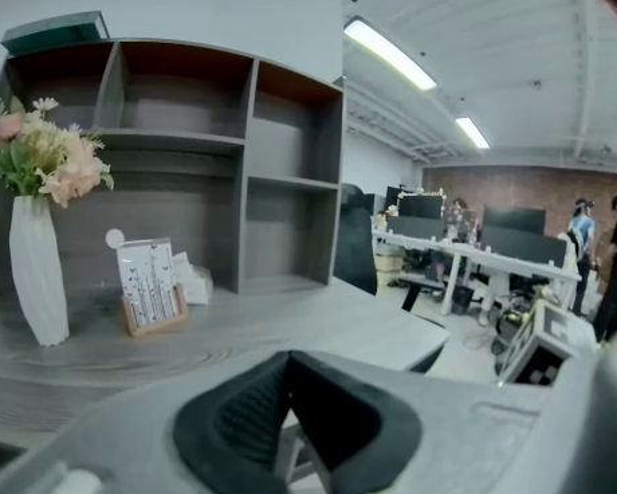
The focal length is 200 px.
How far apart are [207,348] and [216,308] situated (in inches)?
4.97

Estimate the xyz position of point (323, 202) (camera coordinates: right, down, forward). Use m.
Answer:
(0.045, -0.128, 0.572)

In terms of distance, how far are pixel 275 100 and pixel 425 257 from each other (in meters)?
3.040

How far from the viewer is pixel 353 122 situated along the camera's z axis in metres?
3.292

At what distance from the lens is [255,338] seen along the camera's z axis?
28.1 centimetres

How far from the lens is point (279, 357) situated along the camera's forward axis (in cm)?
9.6

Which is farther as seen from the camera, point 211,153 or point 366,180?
point 366,180

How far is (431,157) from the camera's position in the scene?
13.878 ft

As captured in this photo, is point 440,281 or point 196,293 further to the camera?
point 440,281

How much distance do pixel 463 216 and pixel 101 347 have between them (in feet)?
8.924

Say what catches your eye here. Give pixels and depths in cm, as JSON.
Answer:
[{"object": "card holder", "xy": [148, 289], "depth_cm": 25.2}]

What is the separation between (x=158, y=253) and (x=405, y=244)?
257.0cm

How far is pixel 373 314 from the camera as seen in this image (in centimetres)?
40.8

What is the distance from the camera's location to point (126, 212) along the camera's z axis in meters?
0.366

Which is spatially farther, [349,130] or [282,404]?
[349,130]

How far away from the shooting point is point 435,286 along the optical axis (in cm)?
93.1

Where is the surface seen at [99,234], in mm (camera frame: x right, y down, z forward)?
(-492, -35, 335)

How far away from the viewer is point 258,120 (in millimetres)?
494
